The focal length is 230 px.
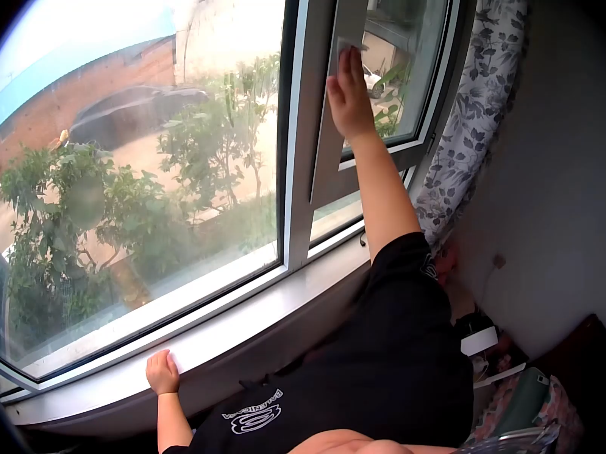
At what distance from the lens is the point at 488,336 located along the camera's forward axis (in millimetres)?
616

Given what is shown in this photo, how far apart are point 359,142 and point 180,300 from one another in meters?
0.606

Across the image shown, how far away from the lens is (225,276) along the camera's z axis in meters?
0.674

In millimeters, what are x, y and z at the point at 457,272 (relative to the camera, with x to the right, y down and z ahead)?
(1013, 297, 1258)

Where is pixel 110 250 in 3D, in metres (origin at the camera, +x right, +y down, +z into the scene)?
(-1.594, 0.193, 1.419)

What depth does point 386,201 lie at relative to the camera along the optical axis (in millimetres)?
337

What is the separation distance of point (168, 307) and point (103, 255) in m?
1.573

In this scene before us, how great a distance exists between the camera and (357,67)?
0.321 meters

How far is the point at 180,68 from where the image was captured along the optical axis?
4.742 metres

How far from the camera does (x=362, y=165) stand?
35.4 centimetres

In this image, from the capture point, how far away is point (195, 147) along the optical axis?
1.489 metres

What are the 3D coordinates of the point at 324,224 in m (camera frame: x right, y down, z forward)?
(0.079, -0.008, 0.873)

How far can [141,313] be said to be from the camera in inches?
21.67

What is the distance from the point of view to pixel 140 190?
1268 mm

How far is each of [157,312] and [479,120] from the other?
966 millimetres

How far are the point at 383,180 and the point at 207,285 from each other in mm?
560

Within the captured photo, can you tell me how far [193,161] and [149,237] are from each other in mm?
627
